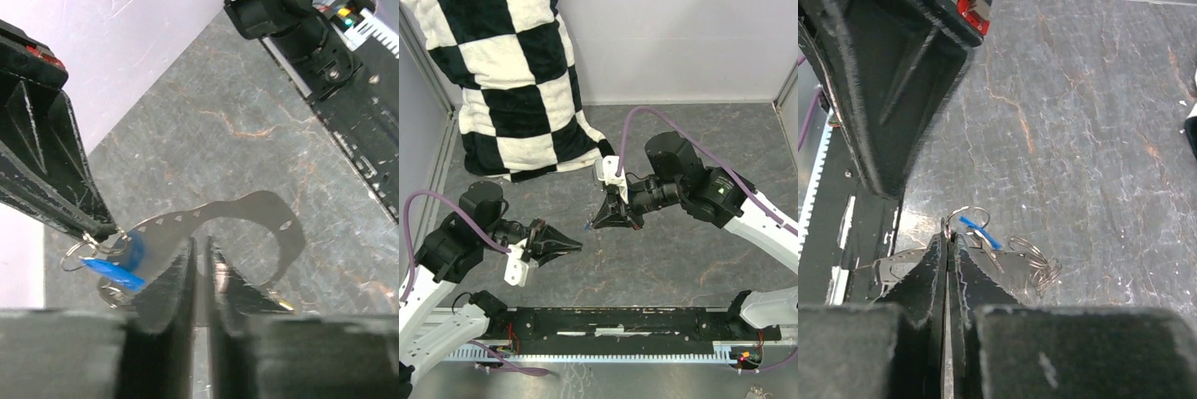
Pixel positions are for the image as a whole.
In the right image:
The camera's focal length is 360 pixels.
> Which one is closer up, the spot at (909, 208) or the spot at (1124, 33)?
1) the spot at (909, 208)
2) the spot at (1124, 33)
1
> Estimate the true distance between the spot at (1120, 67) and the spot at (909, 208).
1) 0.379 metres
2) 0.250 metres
1
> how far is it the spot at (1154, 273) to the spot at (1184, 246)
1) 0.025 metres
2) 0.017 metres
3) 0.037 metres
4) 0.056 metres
4
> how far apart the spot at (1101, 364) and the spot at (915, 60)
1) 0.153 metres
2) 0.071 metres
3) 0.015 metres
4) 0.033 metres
1
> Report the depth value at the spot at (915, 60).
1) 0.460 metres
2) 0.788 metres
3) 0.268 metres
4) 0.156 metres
4
